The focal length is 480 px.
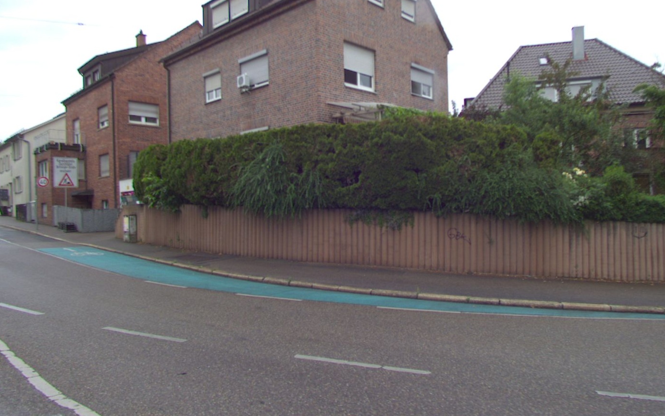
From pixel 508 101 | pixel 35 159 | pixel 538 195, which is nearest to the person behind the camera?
pixel 538 195

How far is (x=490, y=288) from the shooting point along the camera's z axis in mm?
10558

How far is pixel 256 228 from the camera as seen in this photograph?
1516 cm

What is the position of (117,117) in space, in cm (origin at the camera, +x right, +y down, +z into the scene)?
(-1221, -504, 2762)

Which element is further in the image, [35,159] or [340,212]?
[35,159]

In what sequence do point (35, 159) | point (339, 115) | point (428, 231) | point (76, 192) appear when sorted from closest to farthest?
1. point (428, 231)
2. point (339, 115)
3. point (76, 192)
4. point (35, 159)

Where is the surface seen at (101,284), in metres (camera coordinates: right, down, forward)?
(-5.13, 1.65, 10.83)

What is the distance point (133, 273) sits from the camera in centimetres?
1329

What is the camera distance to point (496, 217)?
41.4 feet

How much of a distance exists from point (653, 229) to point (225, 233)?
41.7ft

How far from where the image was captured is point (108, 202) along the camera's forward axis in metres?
28.7

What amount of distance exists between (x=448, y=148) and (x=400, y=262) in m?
3.31

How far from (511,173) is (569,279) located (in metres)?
3.21

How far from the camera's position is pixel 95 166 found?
30252 millimetres

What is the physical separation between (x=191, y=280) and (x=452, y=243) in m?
6.89

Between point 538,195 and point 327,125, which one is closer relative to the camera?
point 538,195

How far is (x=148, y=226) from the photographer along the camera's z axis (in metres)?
19.7

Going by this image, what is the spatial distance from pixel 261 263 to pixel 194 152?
438cm

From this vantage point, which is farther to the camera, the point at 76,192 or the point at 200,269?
the point at 76,192

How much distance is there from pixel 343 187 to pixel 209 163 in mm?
4736

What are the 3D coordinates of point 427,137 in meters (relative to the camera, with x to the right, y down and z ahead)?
(2.55, -1.83, 12.64)

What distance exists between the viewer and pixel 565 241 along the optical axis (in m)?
12.6

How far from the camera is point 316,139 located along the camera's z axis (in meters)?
13.7
